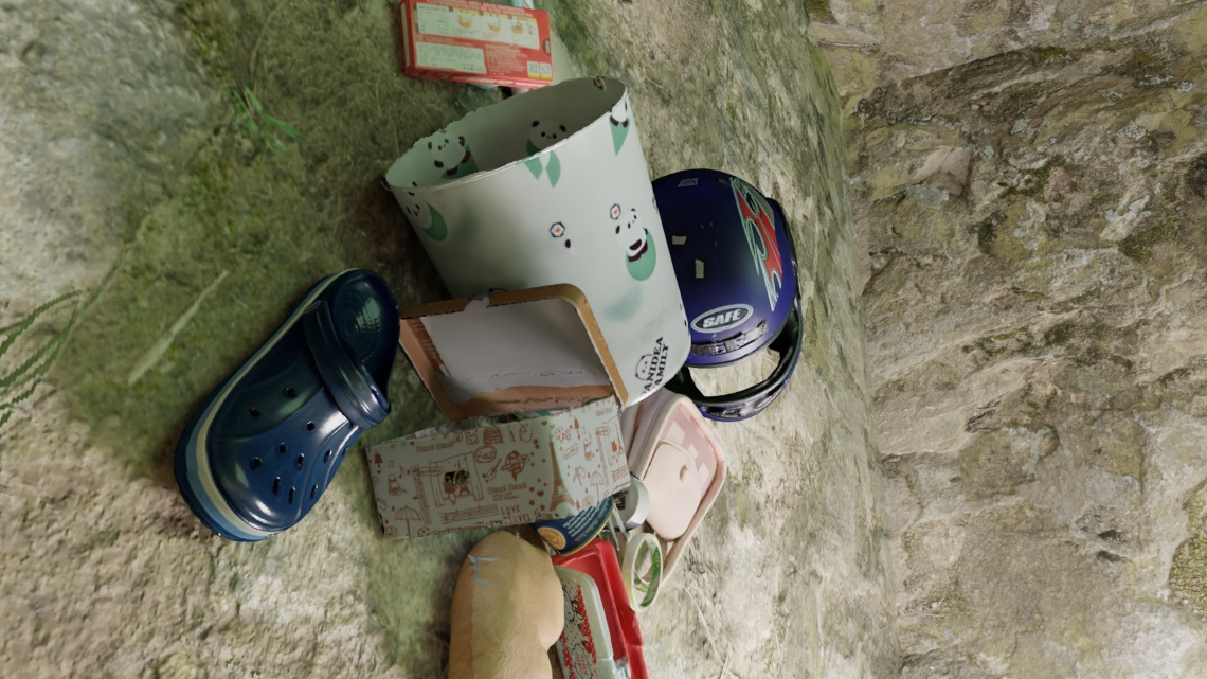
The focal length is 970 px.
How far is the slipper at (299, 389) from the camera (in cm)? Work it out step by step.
Opposite edges: (397, 303), (194, 515)
Real span parallel to the image plane ≈ 20.3 cm
Apparent span = √((397 - 194)² + (515 - 303)²) = 294 px
Distance from the camera = focal length × real span / apparent span = 970 × 20.3 / 294 = 67.0 cm
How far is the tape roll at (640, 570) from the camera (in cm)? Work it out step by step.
Opposite edges: (647, 532), (636, 609)
Real span parallel to the image plane ≈ 8.8 cm
Apparent span = √((647 - 636)² + (609 - 532)²) = 78 px
Distance from the camera = focal length × real span / apparent span = 970 × 8.8 / 78 = 109.4 cm
